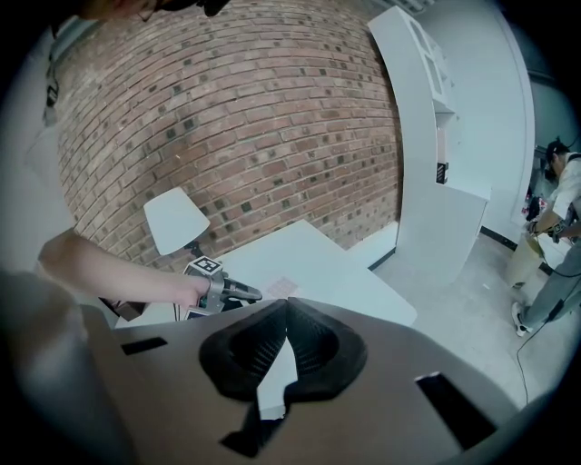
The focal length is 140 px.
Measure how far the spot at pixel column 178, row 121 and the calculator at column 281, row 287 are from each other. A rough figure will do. 71 cm
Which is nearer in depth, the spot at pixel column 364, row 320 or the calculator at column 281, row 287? the spot at pixel column 364, row 320
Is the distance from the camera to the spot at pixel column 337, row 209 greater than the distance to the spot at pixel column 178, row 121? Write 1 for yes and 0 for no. 1
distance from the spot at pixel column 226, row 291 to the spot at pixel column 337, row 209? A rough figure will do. 71 cm
